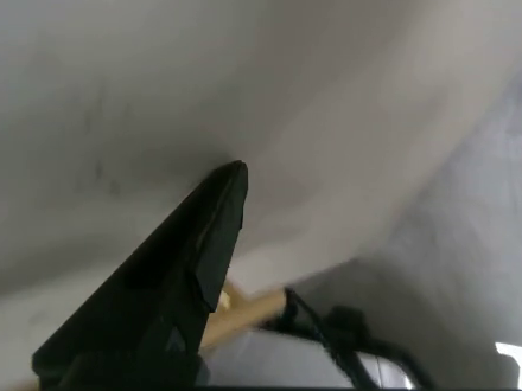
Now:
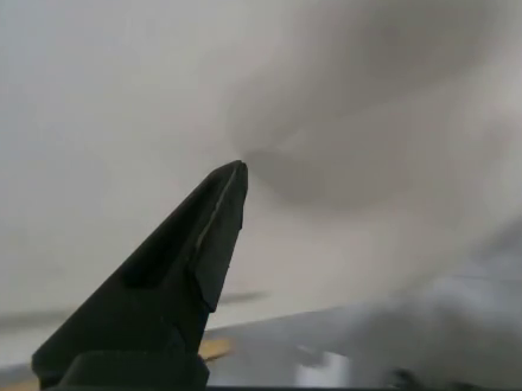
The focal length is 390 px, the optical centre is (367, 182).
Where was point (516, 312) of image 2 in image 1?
[403, 214]
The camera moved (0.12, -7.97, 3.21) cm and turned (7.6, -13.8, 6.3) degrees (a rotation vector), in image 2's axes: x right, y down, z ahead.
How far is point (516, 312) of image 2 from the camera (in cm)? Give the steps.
Match in image 1: (403, 214)
Lens distortion: small
Without the rotation = (403, 214) rotated by (-7.6, 13.8, -6.3) degrees = (510, 260)
Disparity in y = 260 - 312 = -52 px
Pixels from centre = 260 - 182 = 78 px
Depth = (focal length * move down - pixels from centre * move ahead) / disparity = (390 * (-7.97) - 78 * 3.21) / (-52) = (-3108.3 - 250.38) / (-52) = -3358.68 / (-52) = 64.6 cm
